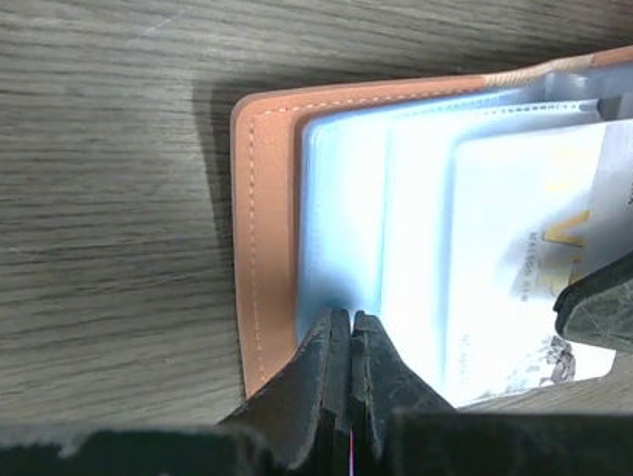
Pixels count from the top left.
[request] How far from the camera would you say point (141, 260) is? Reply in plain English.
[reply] Point (141, 260) lies at roughly 12.6 cm from the camera.
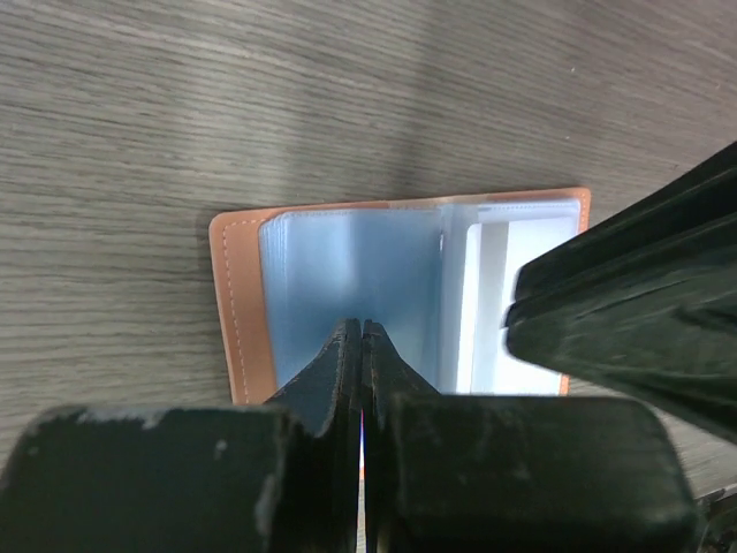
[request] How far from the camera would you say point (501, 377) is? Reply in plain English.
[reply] Point (501, 377) lies at roughly 17.8 cm from the camera.
